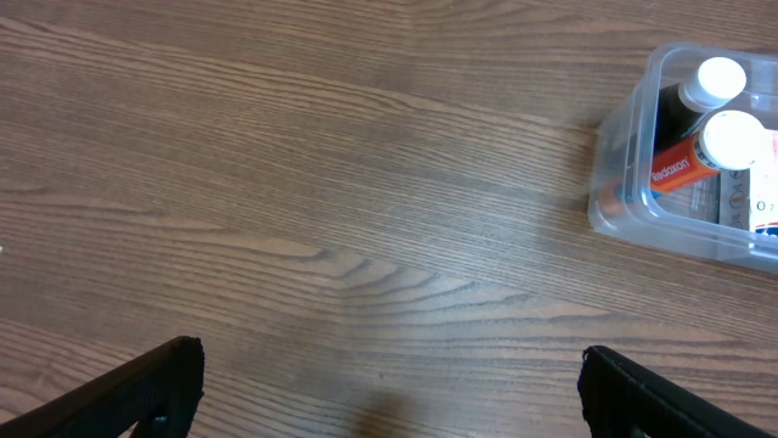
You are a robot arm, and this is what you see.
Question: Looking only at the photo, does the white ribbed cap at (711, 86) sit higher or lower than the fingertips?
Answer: Higher.

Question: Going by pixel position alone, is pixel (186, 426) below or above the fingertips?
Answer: Below.

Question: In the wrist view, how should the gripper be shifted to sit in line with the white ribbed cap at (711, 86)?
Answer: 8.0 in right, 1.5 in up.

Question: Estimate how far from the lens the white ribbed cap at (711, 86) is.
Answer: 9.8 in.

